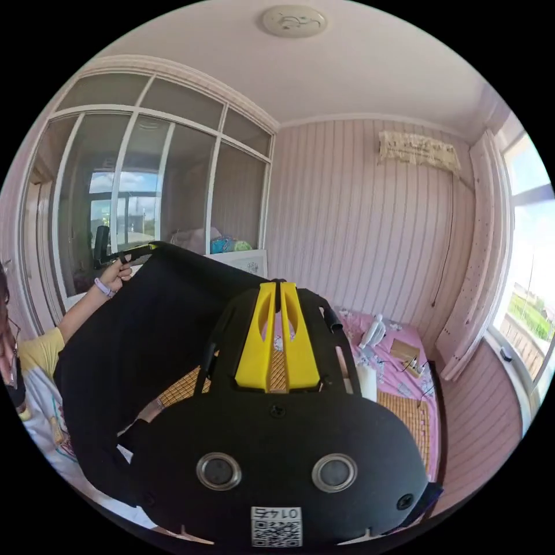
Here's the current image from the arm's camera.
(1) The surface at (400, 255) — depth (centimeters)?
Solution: 160.8 centimeters
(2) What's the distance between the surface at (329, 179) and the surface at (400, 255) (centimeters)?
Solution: 129.8 centimeters
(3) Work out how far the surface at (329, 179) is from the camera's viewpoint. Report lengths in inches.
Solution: 70.9 inches
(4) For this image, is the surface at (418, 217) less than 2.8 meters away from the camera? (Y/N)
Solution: Y
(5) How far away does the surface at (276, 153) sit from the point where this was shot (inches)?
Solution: 81.5 inches
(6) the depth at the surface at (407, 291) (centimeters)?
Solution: 166.0 centimeters
